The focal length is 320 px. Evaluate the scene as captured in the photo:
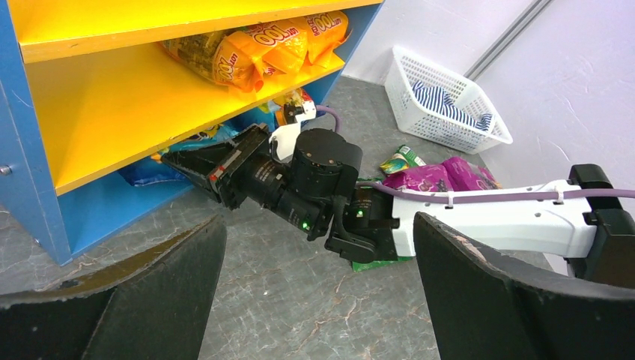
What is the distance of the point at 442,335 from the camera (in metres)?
0.114

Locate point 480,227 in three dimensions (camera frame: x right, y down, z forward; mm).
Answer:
(155, 46, 316)

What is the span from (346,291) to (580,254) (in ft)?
0.965

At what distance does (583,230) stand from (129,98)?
451 mm

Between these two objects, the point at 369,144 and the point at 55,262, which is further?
the point at 369,144

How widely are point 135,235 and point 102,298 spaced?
0.385 m

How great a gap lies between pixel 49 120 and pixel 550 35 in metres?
1.062

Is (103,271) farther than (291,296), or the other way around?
(291,296)

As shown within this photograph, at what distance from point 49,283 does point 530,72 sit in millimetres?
1094

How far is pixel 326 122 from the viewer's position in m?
0.707

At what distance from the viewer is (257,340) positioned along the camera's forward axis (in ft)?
1.278

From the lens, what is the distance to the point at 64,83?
313 millimetres

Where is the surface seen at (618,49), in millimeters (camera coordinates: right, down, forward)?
(662, -294, 718)

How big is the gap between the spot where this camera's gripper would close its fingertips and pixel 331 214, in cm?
22.1

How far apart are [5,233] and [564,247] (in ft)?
1.836

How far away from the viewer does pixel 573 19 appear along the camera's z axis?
2.613 ft

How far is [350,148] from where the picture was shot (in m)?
0.323

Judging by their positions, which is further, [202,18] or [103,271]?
[202,18]

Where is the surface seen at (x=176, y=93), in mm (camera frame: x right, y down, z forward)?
(-167, -100, 368)

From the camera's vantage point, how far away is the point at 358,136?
0.729 meters

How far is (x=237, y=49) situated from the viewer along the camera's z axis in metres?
0.347

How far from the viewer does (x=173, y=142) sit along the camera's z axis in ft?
1.113

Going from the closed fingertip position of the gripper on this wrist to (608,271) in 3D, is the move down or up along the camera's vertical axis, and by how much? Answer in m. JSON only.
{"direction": "down", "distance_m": 0.062}

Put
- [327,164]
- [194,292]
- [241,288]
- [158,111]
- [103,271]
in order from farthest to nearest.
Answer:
1. [241,288]
2. [158,111]
3. [327,164]
4. [194,292]
5. [103,271]

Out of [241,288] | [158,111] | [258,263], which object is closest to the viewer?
[158,111]

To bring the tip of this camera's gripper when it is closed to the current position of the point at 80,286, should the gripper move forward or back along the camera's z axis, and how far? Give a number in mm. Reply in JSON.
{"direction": "back", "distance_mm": 78}

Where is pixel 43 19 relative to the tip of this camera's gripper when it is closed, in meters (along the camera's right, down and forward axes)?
(-0.155, -0.109, 0.031)
